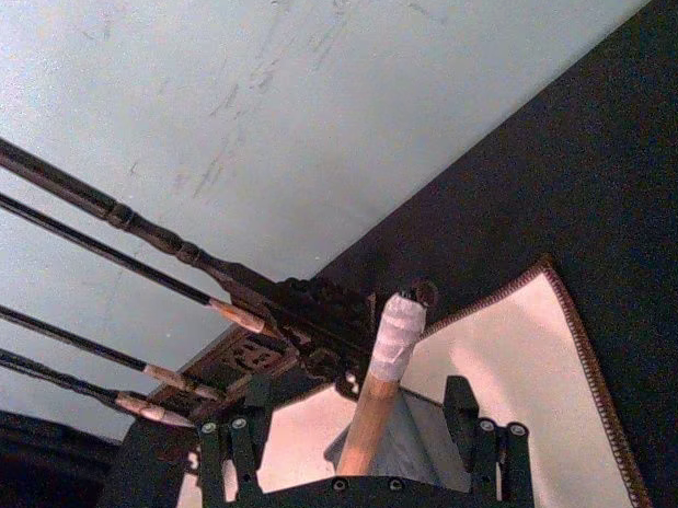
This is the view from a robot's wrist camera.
Operator: Which is more close to camera, the brush handle located at (377, 383) or point (81, 226)?
Robot: the brush handle located at (377, 383)
Operator: what is distance of point (29, 116) to the camera
No need to be exact.
Robot: 38 cm
Operator: Tell me the distance from the viewpoint to point (463, 180). No need to be exact.
Robot: 35 cm
